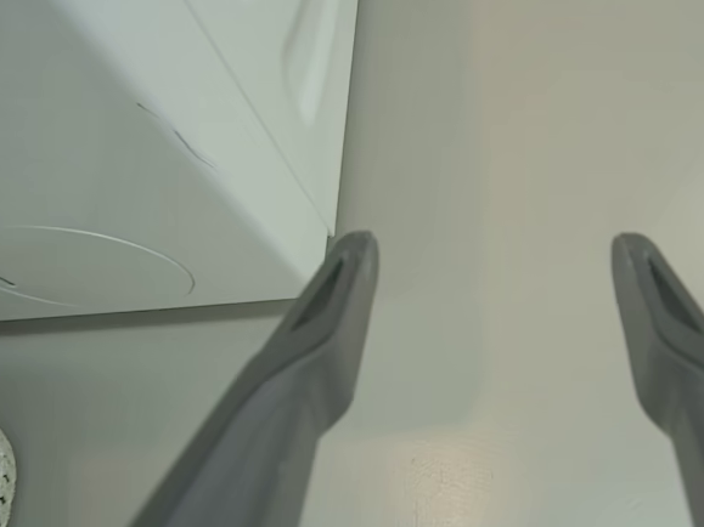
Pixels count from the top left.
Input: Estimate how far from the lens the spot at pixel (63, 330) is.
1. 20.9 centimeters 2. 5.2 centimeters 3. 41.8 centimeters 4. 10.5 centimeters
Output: 3
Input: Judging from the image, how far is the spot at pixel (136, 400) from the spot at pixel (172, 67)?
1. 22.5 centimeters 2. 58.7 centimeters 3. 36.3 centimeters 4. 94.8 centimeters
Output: 1
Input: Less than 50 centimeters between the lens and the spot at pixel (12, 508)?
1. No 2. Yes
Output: 2
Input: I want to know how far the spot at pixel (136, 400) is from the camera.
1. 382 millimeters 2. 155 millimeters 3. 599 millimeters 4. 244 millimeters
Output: 1
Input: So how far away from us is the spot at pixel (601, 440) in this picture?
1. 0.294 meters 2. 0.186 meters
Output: 1
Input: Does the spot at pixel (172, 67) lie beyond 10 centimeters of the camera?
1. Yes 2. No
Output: 1
